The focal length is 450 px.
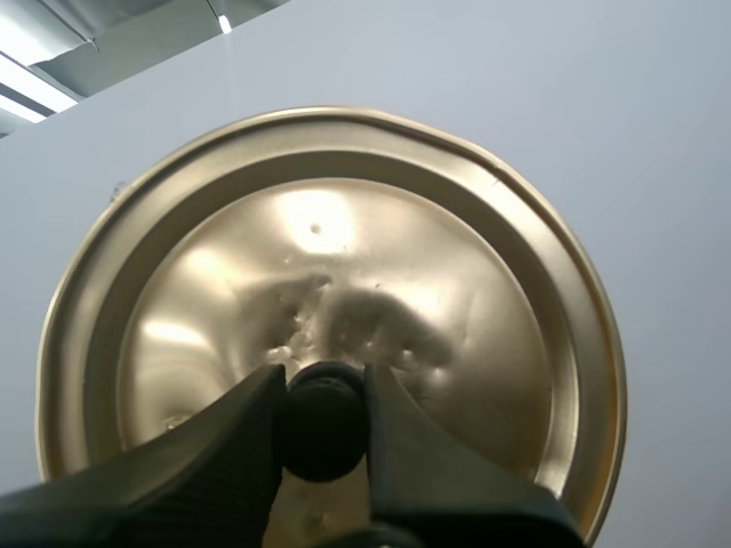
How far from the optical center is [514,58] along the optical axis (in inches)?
12.06

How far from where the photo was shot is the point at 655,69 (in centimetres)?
30.6

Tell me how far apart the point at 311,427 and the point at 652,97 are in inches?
12.97

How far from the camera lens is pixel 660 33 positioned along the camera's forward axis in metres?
0.307

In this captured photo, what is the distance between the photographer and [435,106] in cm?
30.5

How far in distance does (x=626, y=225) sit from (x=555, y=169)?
6.2cm

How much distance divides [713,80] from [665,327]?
0.175 m

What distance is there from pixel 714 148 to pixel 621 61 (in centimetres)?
8.8

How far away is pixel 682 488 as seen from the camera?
0.299m

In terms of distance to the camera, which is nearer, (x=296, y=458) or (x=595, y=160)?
(x=296, y=458)

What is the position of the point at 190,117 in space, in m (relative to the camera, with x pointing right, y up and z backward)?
(-0.126, 0.107, -0.303)

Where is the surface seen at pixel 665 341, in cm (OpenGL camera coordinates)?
(20.0, -4.7, -30.1)

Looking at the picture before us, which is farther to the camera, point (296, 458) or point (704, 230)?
point (704, 230)

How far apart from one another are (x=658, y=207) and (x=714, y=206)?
39mm

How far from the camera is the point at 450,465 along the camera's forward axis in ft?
0.210

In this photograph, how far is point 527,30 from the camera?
307mm

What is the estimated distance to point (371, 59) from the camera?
0.306 meters

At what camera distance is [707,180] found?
304 mm

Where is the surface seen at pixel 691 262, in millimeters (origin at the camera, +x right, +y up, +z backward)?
(219, 7, -303)

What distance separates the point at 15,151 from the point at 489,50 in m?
0.338
